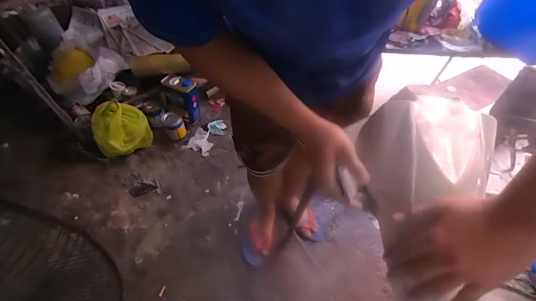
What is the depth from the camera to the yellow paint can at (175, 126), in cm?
137.5
